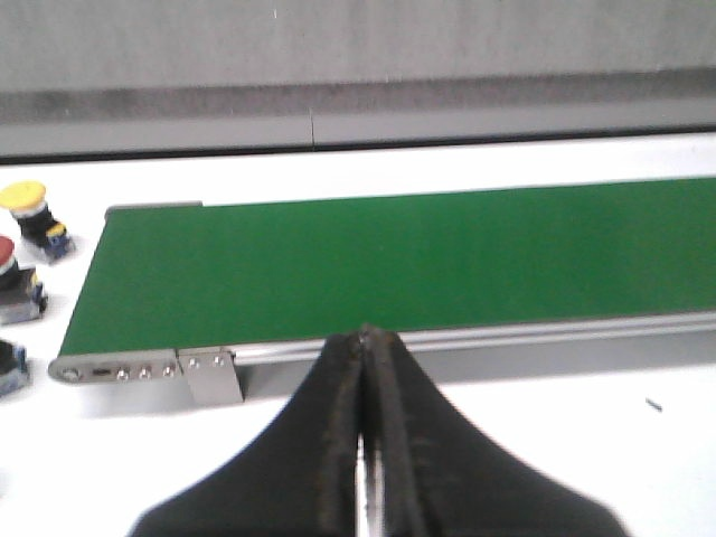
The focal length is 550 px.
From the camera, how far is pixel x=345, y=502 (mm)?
68 millimetres, roughly.
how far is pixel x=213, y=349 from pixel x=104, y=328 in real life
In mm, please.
approx 77 millimetres
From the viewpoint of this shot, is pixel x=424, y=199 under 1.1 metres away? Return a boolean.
true
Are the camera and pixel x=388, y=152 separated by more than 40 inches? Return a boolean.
false
